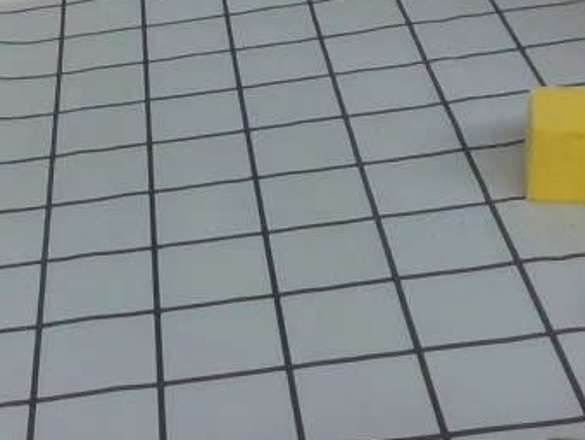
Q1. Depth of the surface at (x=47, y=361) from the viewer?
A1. About 41.5 cm from the camera.

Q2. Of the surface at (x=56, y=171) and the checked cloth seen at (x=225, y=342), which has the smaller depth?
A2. I'd say the checked cloth seen at (x=225, y=342).

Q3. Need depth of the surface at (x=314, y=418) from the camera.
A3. Roughly 38.4 cm from the viewpoint.

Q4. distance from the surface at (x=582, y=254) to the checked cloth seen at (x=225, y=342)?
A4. Around 15.3 cm, point to point.

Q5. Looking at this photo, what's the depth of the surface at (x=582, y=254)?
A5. Depth: 44.7 cm.

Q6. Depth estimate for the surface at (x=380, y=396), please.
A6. 39.1 cm.

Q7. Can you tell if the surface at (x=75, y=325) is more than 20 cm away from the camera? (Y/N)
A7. Y.

